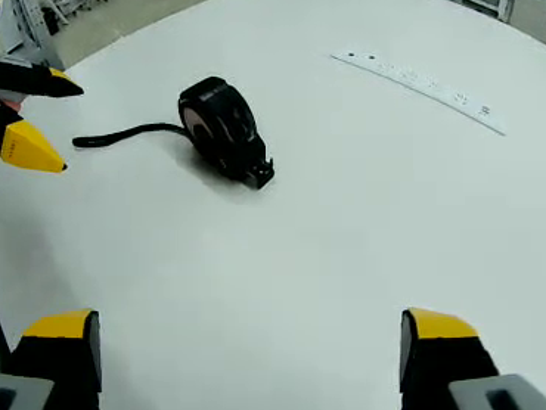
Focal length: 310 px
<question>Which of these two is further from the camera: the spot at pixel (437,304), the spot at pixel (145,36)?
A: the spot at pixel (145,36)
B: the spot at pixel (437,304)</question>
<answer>A</answer>
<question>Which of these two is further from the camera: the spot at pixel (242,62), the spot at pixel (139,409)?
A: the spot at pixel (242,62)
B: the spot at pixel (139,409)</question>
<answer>A</answer>
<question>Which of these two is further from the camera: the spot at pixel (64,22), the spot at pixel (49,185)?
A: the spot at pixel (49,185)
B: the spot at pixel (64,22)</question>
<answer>B</answer>
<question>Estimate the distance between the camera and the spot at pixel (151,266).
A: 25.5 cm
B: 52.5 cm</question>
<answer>A</answer>
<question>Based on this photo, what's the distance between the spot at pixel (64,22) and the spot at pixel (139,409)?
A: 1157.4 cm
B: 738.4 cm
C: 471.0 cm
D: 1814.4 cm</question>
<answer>C</answer>
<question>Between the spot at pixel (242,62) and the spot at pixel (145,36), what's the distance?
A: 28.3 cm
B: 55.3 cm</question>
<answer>A</answer>
